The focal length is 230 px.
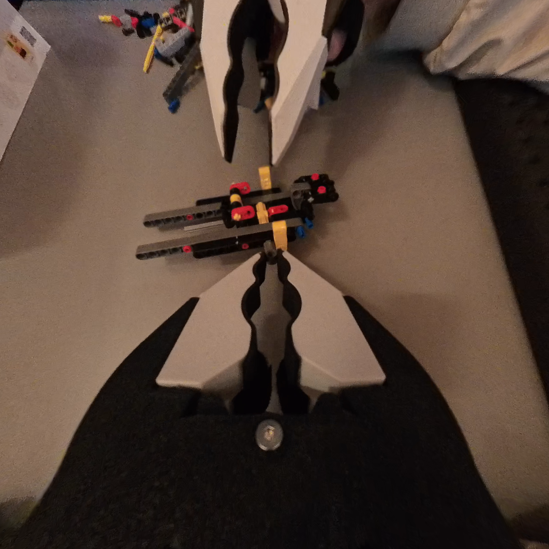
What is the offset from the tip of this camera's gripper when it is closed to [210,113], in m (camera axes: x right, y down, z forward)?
(-0.064, -0.147, 0.079)

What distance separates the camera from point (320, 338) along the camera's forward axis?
7.7cm

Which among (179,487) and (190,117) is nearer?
(179,487)

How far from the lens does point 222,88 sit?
137 mm

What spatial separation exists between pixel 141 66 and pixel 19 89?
0.12m

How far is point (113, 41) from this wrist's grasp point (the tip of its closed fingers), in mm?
328

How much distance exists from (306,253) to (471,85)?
0.25 m

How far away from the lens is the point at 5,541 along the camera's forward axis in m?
0.13

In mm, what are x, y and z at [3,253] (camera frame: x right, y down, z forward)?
(-215, -17, 182)

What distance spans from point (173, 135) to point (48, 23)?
23.6 cm

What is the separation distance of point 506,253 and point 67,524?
27.2 centimetres

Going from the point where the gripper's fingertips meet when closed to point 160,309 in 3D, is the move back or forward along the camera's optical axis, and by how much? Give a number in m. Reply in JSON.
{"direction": "forward", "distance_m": 0.018}

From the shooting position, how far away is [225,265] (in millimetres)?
183

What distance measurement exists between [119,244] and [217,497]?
7.75 inches

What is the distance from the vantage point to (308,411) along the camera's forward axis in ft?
0.50

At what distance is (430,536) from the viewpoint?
38 mm

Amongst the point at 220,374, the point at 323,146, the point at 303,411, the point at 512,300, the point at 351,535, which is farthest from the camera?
the point at 323,146

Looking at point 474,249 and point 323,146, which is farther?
point 323,146

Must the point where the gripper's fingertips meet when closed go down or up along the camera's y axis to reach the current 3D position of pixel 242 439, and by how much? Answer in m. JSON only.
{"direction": "down", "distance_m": 0.049}

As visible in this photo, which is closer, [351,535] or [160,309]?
[351,535]

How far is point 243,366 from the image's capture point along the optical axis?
69 mm

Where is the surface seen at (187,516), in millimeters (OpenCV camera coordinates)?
(-15, 41, 39)

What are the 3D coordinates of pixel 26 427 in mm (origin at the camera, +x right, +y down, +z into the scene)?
(-157, 97, 146)

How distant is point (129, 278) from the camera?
7.01 inches

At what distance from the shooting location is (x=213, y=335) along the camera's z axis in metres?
0.08

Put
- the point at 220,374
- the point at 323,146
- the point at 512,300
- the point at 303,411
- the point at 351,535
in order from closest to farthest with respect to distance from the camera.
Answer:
the point at 351,535
the point at 220,374
the point at 303,411
the point at 512,300
the point at 323,146

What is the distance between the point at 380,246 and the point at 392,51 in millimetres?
252
